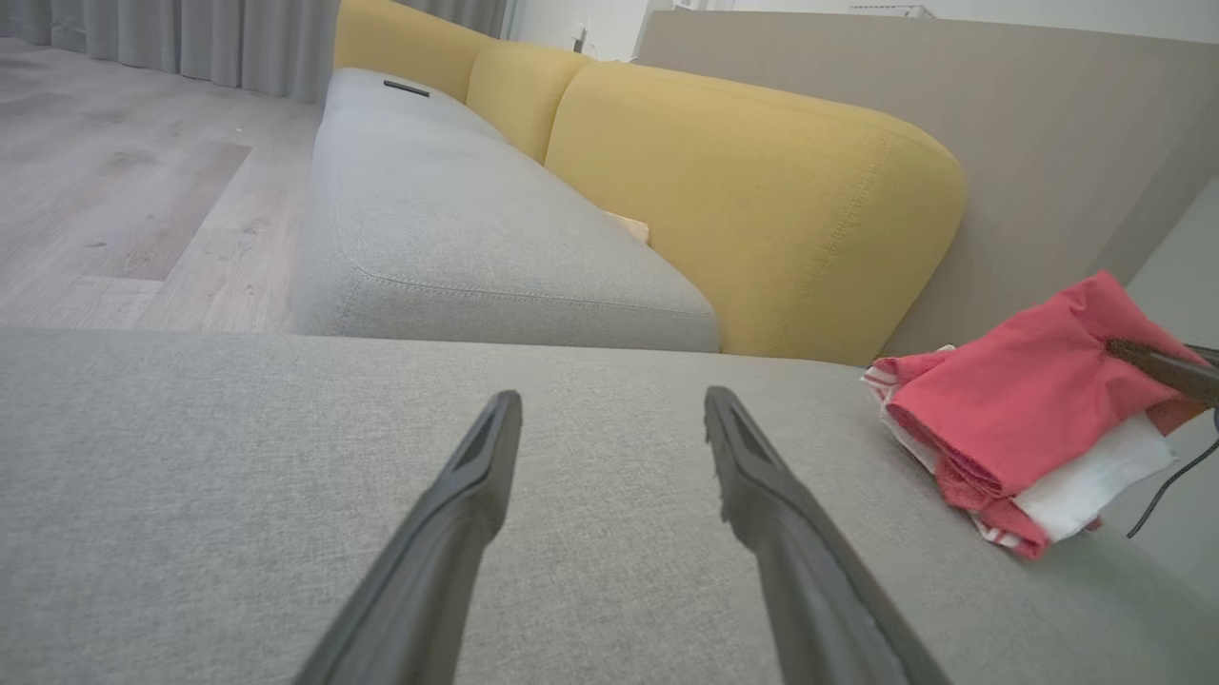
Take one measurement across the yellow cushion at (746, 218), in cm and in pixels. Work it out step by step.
Actual span: about 44.4 cm
Opposite edges: (721, 338), (774, 90)
Span in the image = sqrt((774 - 721)^2 + (338 - 90)^2) = 254 px
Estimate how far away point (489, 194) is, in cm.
73.4
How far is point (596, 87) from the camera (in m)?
1.257
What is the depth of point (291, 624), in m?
0.141
